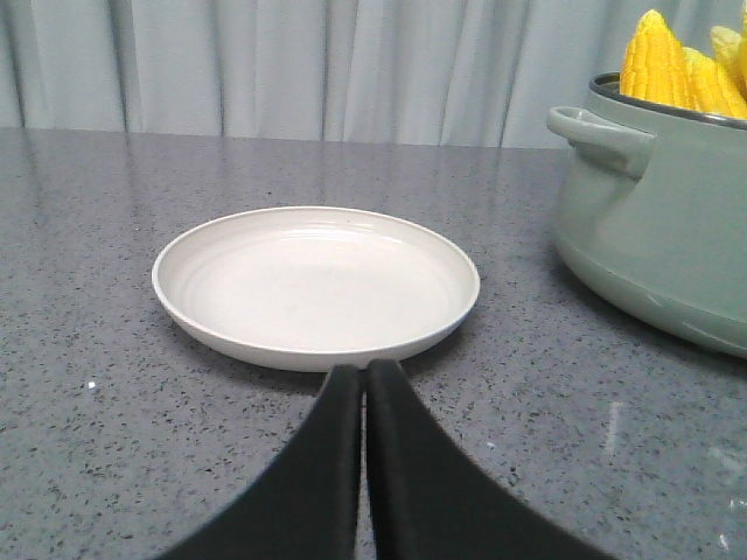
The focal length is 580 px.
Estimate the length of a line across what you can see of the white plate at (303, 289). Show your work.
Actual size: about 18.3 cm
Endpoints: (154, 289), (479, 289)
Size in the image = 479 - 154 = 325 px
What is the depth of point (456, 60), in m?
0.730
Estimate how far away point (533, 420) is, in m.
0.280
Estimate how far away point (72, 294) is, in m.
0.365
